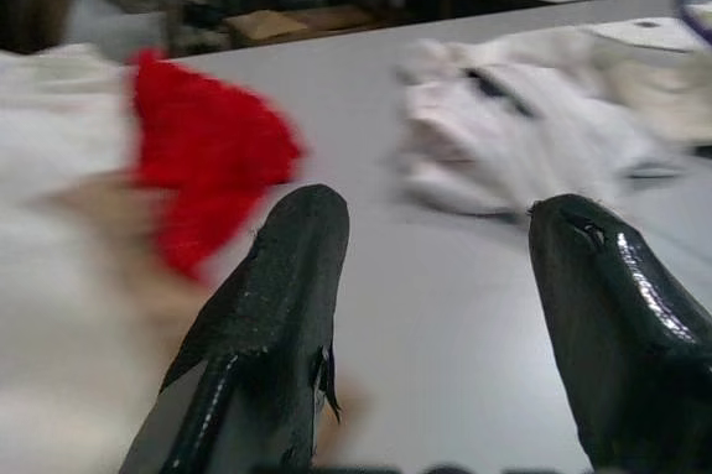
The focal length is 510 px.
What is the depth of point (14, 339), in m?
0.126
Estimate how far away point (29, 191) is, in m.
0.171
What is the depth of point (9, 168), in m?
0.178
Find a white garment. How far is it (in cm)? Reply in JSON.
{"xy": [483, 155], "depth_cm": 30.0}
